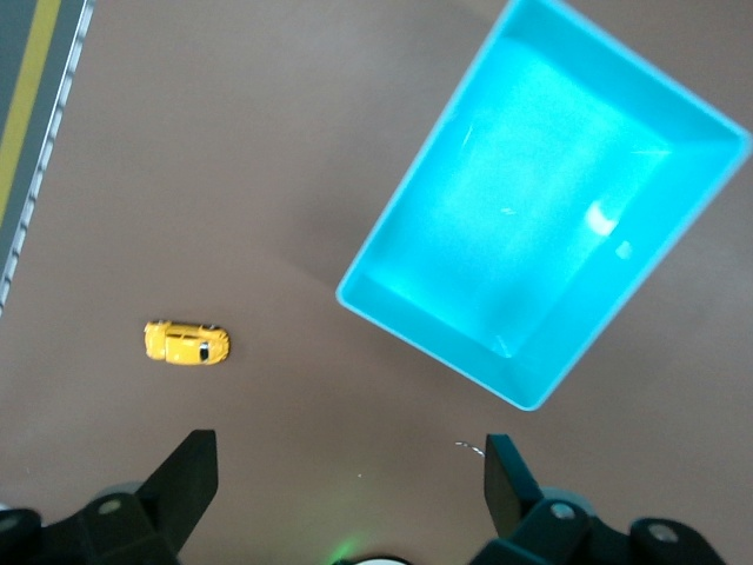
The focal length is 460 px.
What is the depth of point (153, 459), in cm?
64.9
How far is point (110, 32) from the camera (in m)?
0.49
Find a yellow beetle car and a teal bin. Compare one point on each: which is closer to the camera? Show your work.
Yellow beetle car: at (179, 344), depth ≈ 55.6 cm
Teal bin: at (568, 161), depth ≈ 49.7 cm
Comparison: 49.7 < 55.6
Closer to the camera: teal bin
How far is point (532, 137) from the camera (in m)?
0.49
